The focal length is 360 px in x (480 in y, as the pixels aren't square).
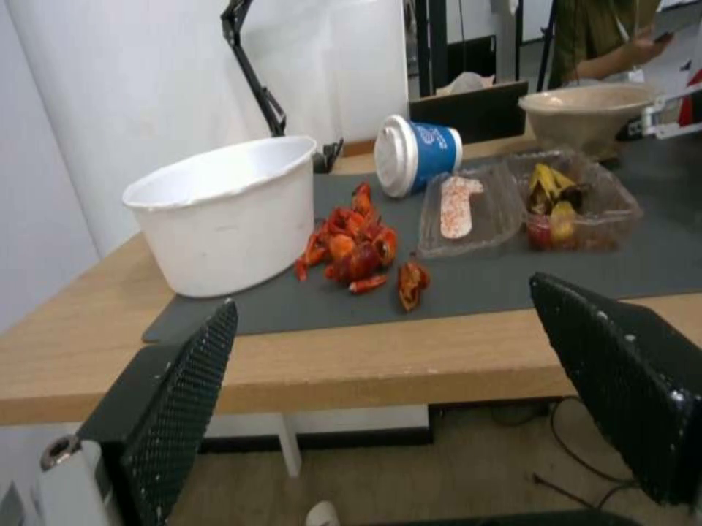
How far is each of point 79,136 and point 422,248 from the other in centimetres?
96.5

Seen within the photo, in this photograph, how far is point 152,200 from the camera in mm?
429

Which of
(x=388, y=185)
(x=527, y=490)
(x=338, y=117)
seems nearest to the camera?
(x=388, y=185)

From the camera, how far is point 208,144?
2.898 feet

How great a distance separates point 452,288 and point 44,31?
104.8 cm

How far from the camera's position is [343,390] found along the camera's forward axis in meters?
0.26

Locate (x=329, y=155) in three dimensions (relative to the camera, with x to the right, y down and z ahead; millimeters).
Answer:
(-44, -175, 747)

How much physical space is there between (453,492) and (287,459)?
530 mm

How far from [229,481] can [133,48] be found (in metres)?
1.00

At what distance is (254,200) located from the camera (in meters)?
0.34

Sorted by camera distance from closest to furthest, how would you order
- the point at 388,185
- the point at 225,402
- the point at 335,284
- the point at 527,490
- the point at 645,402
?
the point at 645,402 < the point at 225,402 < the point at 335,284 < the point at 388,185 < the point at 527,490

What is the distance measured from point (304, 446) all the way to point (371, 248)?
1.03 metres

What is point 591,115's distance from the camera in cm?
45.7

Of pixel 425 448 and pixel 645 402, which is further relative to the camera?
pixel 425 448

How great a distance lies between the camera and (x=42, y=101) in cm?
87.1

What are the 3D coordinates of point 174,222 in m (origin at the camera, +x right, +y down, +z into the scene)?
(-0.167, -0.033, 0.339)

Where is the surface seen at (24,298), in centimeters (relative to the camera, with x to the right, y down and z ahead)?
(-71.3, 4.9, 77.7)

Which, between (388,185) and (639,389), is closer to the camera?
(639,389)

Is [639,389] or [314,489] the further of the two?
[314,489]

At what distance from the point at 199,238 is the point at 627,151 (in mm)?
593

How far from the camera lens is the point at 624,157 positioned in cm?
50.7

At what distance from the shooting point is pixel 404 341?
0.28m

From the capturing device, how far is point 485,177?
1.539 ft
